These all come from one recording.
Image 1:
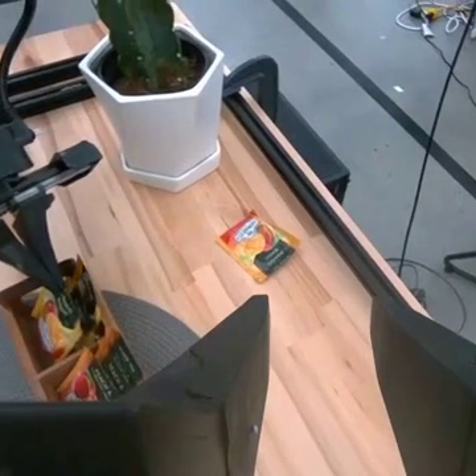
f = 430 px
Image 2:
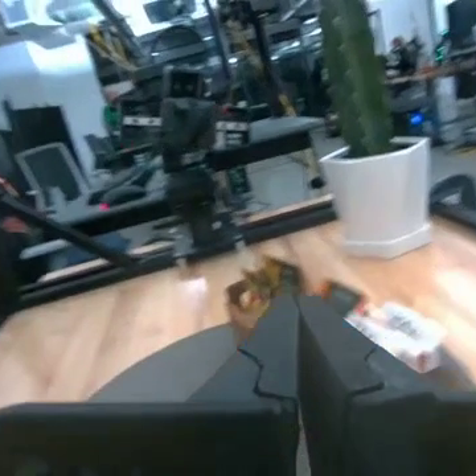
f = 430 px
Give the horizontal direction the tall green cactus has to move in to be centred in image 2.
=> left
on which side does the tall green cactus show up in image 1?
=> left
